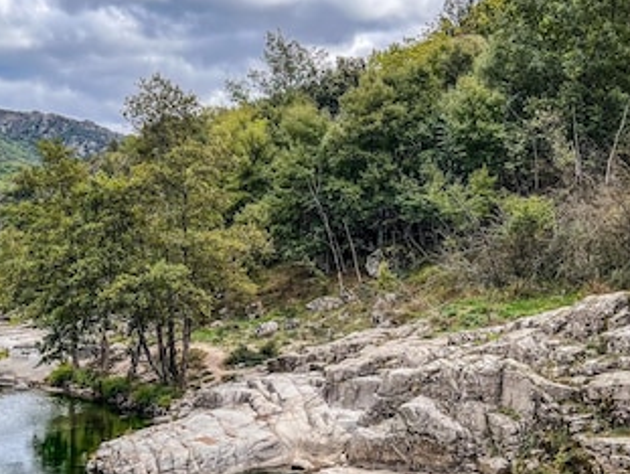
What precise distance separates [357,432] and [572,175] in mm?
23911

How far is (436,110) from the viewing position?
179ft

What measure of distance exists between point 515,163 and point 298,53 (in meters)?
34.5

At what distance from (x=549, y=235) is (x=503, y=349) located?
43.2 ft

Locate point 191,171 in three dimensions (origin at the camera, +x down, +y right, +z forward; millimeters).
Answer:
(-3307, -6272, 39226)

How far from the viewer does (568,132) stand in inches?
1855

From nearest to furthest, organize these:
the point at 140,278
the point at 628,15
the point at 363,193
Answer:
the point at 140,278
the point at 628,15
the point at 363,193

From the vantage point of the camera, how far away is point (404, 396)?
28924 millimetres

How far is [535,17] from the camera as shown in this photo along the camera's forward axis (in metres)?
49.9

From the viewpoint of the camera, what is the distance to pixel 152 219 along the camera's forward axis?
4059cm

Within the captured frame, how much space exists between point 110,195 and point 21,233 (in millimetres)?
13988

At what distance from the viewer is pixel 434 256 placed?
5091 centimetres

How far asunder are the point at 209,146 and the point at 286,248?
59.6 feet

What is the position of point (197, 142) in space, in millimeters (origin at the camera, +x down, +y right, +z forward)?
(-4858, -6113, 40274)

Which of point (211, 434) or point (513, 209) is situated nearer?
point (211, 434)

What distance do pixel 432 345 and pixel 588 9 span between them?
24.2 meters

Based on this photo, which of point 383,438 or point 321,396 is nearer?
point 383,438

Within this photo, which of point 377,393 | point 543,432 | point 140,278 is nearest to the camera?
point 543,432

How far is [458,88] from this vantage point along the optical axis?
53.2m

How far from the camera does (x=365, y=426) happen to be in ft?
94.8

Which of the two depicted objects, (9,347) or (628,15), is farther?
(9,347)

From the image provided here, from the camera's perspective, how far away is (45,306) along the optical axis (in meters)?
43.8

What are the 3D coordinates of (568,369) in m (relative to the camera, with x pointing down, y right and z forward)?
(4.57, 8.68, 26.56)
